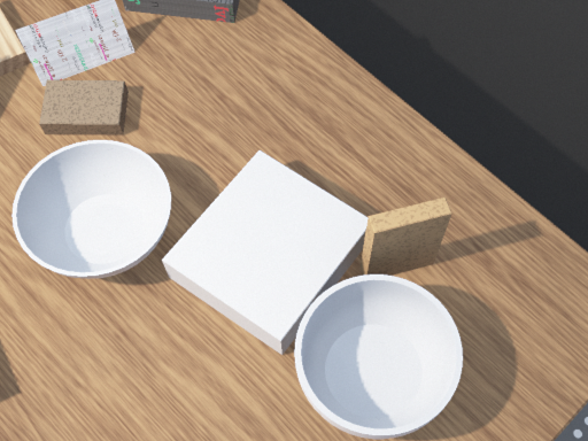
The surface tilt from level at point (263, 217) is 0°.
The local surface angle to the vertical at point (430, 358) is 41°.
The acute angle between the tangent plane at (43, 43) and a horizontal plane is 64°.
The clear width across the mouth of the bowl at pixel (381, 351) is 11 centimetres.
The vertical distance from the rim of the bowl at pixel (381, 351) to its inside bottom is 5 centimetres.
